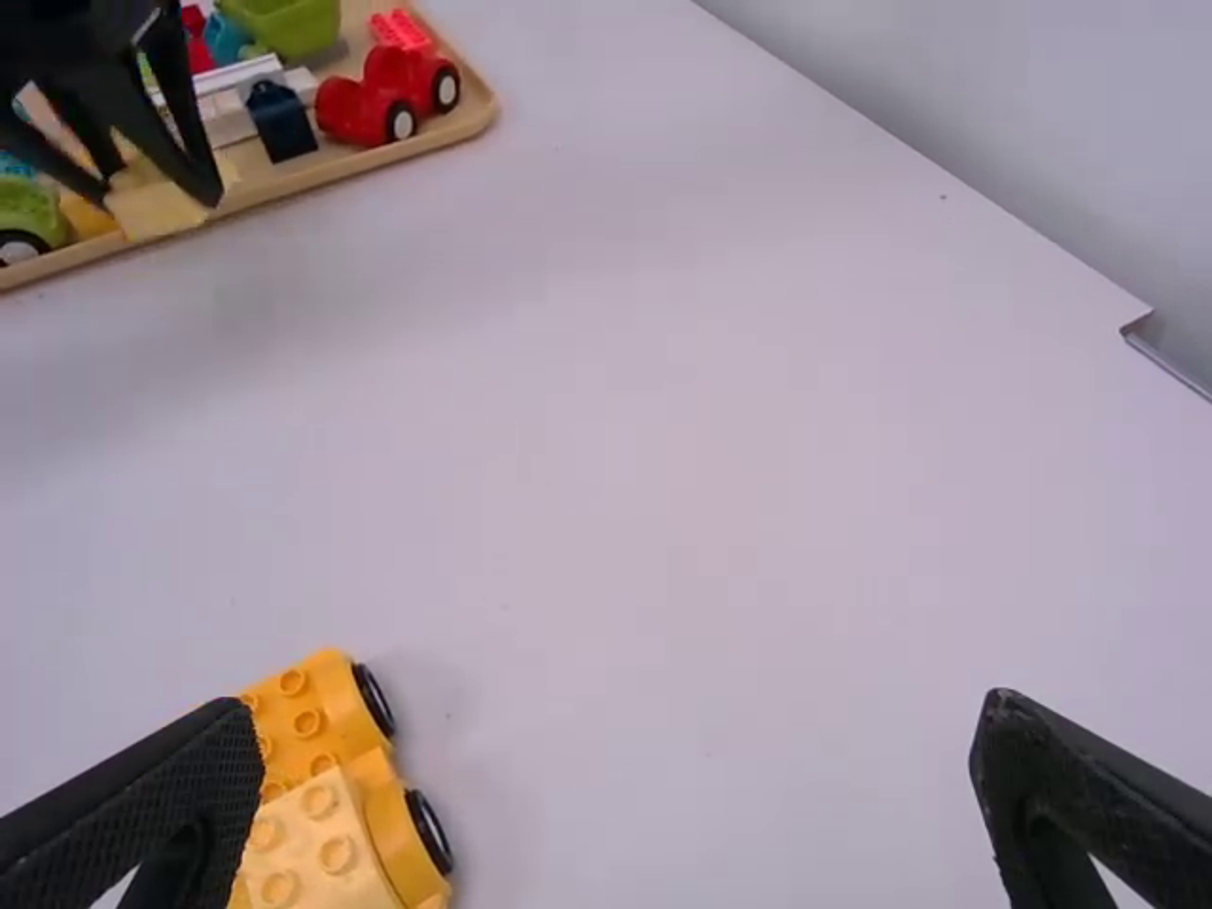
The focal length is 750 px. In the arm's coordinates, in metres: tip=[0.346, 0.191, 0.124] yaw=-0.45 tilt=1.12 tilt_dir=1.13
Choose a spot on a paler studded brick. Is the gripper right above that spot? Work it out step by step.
Paler studded brick: pixel (324, 841)
Where the gripper would land: below the picture
Offset right in the picture ~ -0.082 m
Offset up in the picture ~ 0.013 m
Picture right, in the arm's axes = (cos(yaw), sin(yaw)) = (cos(-0.45), sin(-0.45)) = (0.900, -0.435)
Picture up, in the arm's axes = (-sin(yaw), cos(yaw)) = (0.435, 0.900)
Move = offset right * picture right + offset up * picture up = -0.082 * (0.900, -0.435) + 0.013 * (0.435, 0.900) = (-0.068, 0.047) m
Target = tip + move = (0.346, 0.191) + (-0.068, 0.047) = (0.278, 0.238) m
Length of the move = sqrt((-0.068)**2 + 0.047**2) = 0.083 m
Lined up (within 0.02 m)? 0.083 >= 0.02, so no
